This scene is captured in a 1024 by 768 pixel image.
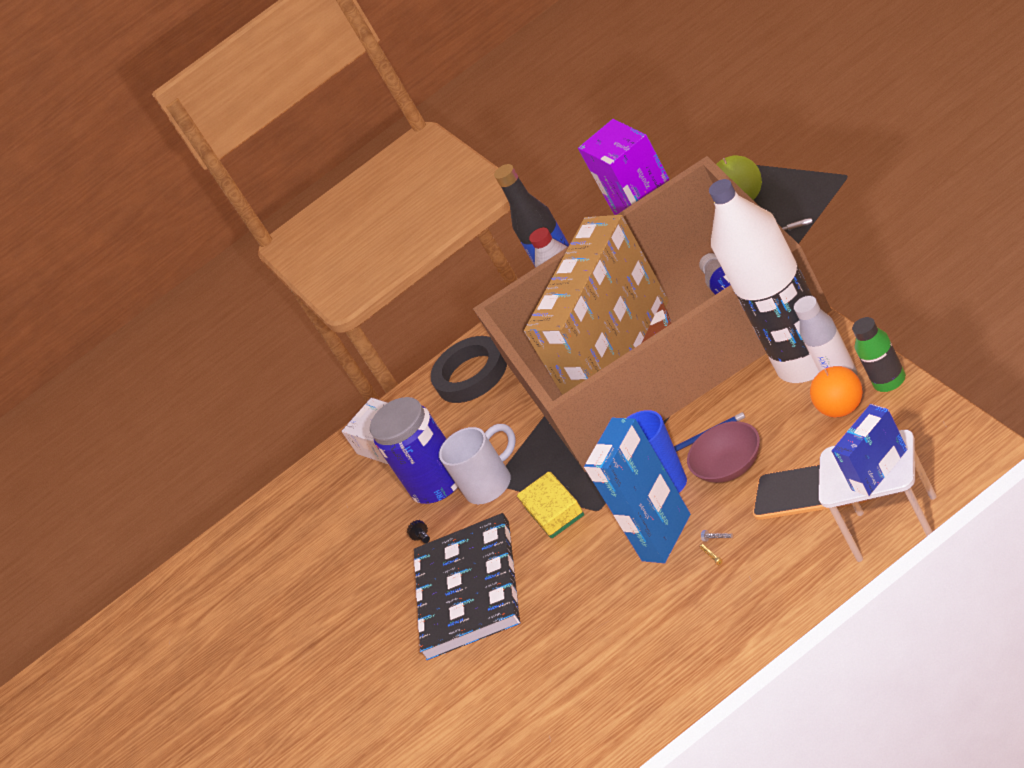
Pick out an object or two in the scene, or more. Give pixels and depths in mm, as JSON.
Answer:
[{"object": "bowl", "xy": [724, 452], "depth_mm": 3005}, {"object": "mug", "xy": [477, 462], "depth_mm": 3109}]

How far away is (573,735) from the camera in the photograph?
2.770 meters

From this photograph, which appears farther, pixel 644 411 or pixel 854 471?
pixel 644 411

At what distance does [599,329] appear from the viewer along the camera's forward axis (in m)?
3.136

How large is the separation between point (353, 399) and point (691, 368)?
181.0cm

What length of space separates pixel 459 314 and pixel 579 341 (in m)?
1.769

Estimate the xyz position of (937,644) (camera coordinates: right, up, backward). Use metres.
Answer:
(0.449, -0.275, -2.430)

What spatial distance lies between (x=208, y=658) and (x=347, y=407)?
5.405ft

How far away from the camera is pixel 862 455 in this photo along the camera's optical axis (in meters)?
2.648

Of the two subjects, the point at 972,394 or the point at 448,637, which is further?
the point at 972,394

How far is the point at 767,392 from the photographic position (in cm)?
305.8

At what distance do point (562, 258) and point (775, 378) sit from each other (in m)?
0.385

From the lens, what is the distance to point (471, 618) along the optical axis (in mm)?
2970

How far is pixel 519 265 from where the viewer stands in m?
4.881

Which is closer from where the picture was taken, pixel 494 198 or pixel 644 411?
pixel 644 411

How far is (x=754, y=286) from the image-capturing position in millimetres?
2936

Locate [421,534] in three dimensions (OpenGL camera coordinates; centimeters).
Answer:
(-12.3, -20.5, -313.4)

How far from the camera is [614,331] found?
3167 millimetres
